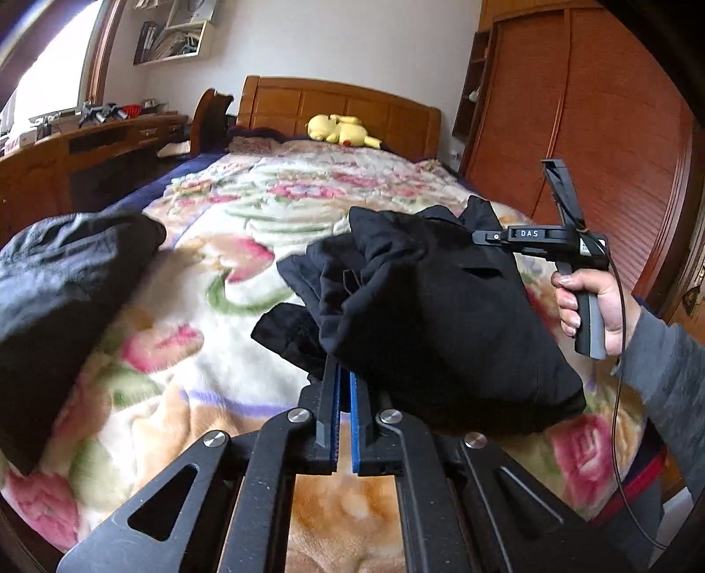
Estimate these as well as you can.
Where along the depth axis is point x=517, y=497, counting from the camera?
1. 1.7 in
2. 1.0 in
1
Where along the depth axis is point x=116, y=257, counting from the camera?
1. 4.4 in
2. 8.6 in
2
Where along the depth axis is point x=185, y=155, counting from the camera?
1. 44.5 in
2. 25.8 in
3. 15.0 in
1
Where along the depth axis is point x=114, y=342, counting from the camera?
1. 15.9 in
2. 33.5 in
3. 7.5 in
3
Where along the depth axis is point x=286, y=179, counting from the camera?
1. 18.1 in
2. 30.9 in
2
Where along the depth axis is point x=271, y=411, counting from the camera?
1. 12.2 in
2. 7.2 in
2
